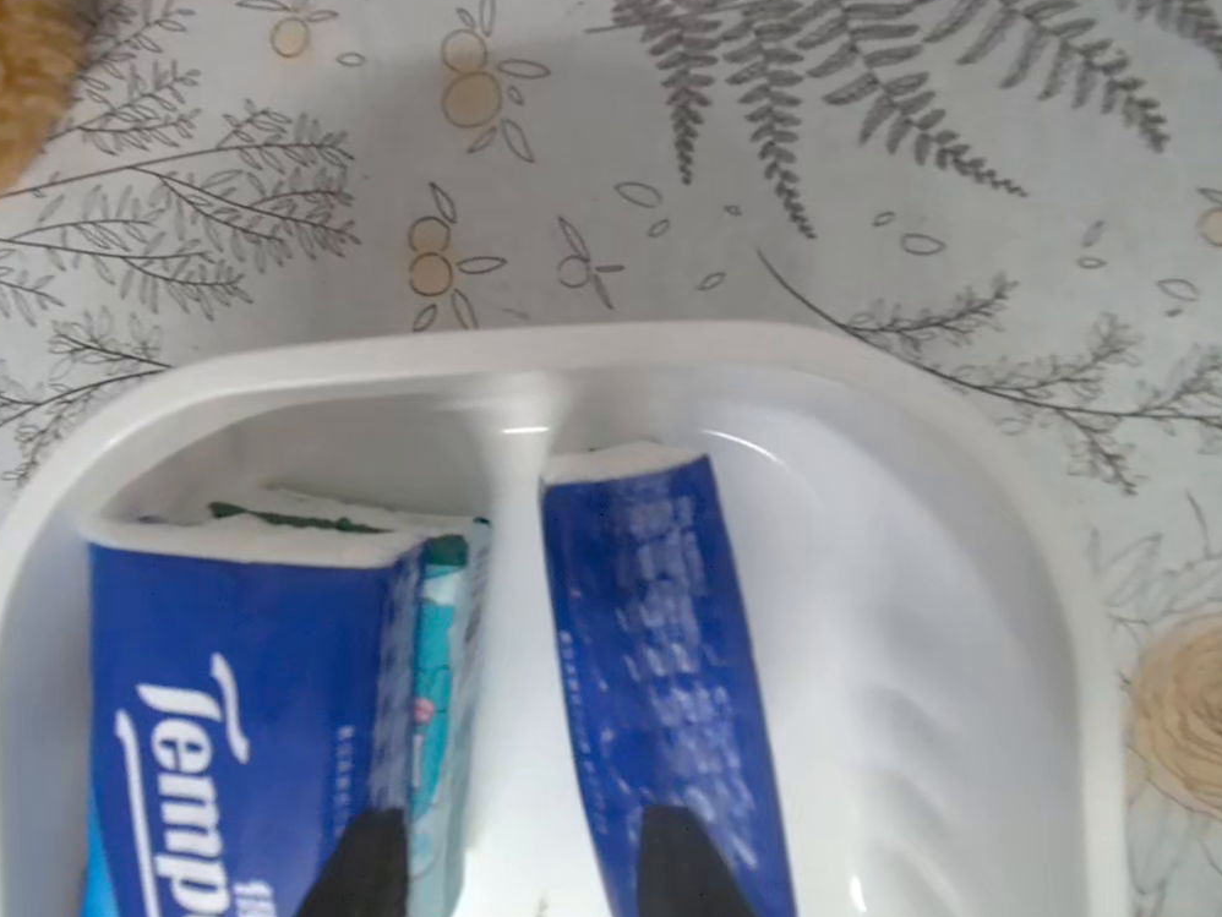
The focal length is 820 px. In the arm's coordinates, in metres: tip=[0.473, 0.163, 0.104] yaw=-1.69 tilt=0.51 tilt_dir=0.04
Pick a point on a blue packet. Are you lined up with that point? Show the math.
Blue packet: pixel (666, 716)
Spot straight below the gripper: (559, 651)
Offset right in the image ≈ 0.019 m
Offset up in the image ≈ 0.003 m
Image right, in the arm's axes = (cos(yaw), sin(yaw)) = (cos(-1.69), sin(-1.69)) = (-0.119, -0.993)
Image up, in the arm's axes = (-sin(yaw), cos(yaw)) = (0.993, -0.119)
Move = offset right × image right + offset up × image up = 0.019 × (-0.119, -0.993) + 0.003 × (0.993, -0.119) = (0.001, -0.019) m
Goal = tip + move = (0.473, 0.163) + (0.001, -0.019) = (0.474, 0.144) m
Length of the move = √(0.001² + (-0.019)²) = 0.019 m
Lined up (within 0.02 m)? 0.019 < 0.02, so yes
